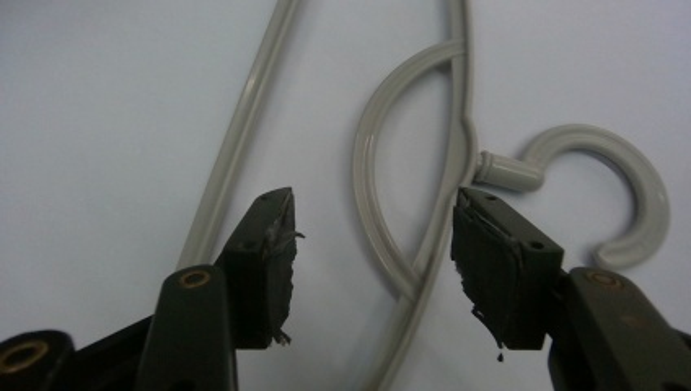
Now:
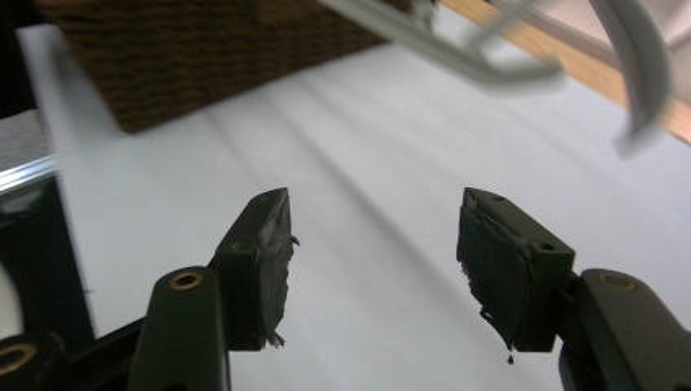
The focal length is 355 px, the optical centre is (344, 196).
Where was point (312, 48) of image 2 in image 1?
out of view
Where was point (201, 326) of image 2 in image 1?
on the gripper
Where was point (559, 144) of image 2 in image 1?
[545, 16]
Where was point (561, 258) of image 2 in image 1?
on the gripper
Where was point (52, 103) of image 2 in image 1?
out of view
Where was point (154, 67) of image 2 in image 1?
out of view
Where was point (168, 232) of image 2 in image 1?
out of view
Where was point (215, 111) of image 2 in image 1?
out of view
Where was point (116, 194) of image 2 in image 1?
out of view
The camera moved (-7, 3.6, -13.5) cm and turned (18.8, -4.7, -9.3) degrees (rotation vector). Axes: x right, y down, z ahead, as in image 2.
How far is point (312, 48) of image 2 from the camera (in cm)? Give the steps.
In image 1: out of view, so can't triangulate
Estimated depth ~ 37.1 cm
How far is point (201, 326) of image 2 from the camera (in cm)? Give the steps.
In image 1: it moves with the camera, so can't triangulate
Estimated depth ~ 5.6 cm
